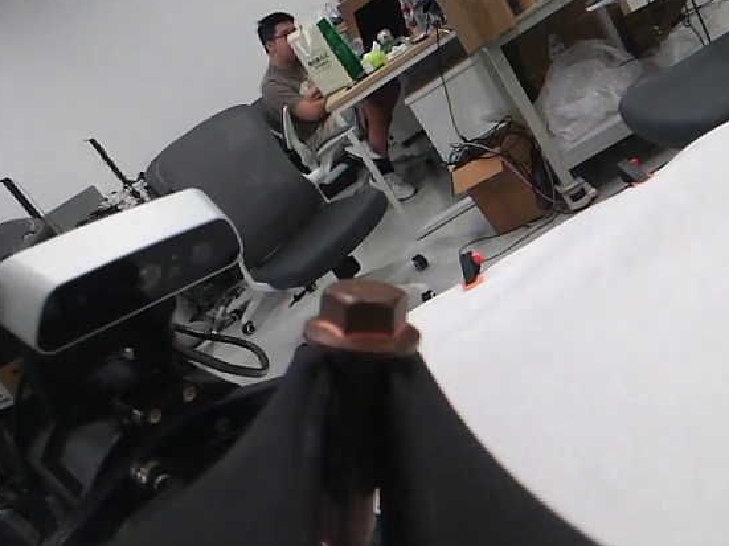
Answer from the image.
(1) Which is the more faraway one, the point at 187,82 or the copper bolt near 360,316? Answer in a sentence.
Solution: Of the point at 187,82 and the copper bolt near 360,316, the more distant from the viewpoint is the point at 187,82.
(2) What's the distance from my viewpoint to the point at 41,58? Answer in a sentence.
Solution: Looking through the camera, the point at 41,58 is about 352 cm away.
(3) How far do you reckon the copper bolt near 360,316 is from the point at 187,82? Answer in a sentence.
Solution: From the copper bolt near 360,316 to the point at 187,82 it is 369 cm.
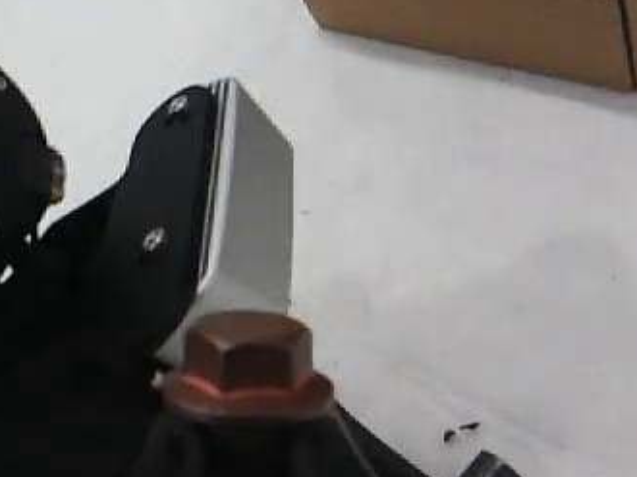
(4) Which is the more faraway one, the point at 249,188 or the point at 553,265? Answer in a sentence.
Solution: Of the point at 249,188 and the point at 553,265, the more distant from the viewpoint is the point at 553,265.
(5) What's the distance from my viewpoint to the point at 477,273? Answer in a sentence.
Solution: Looking through the camera, the point at 477,273 is about 31 cm away.
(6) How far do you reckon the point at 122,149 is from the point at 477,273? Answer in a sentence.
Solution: From the point at 122,149 to the point at 477,273 it is 19 cm.
